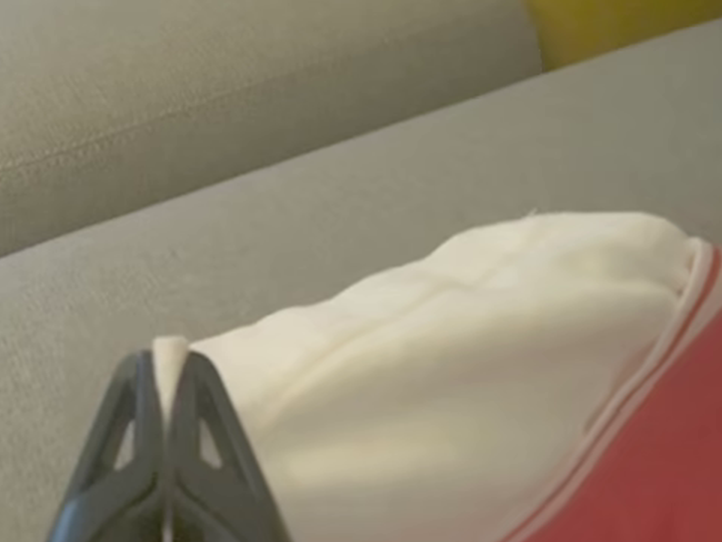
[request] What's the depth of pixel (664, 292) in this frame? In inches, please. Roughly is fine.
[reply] Looks like 7 in.
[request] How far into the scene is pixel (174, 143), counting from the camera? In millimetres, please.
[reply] It's roughly 490 mm from the lens.
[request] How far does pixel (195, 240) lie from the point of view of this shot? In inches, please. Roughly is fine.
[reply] That's 13 in.
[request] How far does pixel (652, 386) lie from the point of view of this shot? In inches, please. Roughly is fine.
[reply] About 7 in from the camera.
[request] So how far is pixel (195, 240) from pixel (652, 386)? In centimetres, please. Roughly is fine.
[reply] approx 21 cm
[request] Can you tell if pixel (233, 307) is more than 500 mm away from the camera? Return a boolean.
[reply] False
